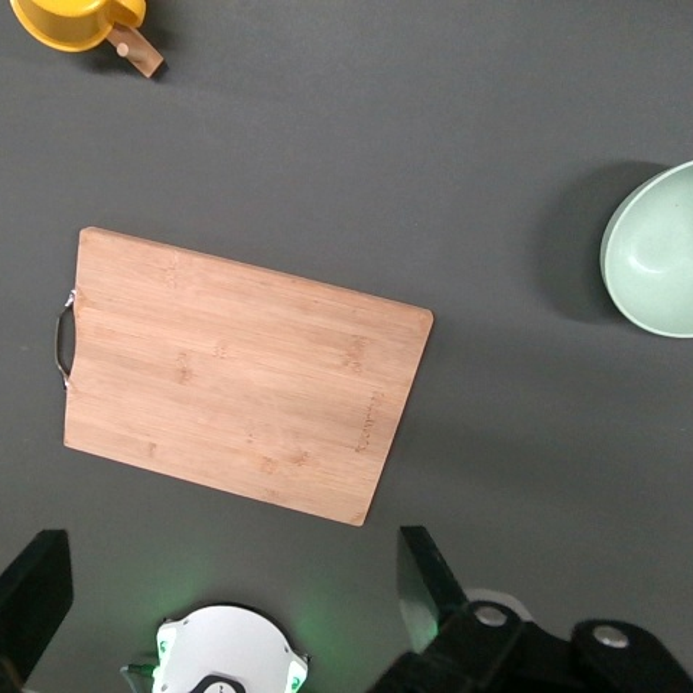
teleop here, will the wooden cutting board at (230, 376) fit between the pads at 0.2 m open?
nope
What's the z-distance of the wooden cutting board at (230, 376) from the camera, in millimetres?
It's about 545 mm away.
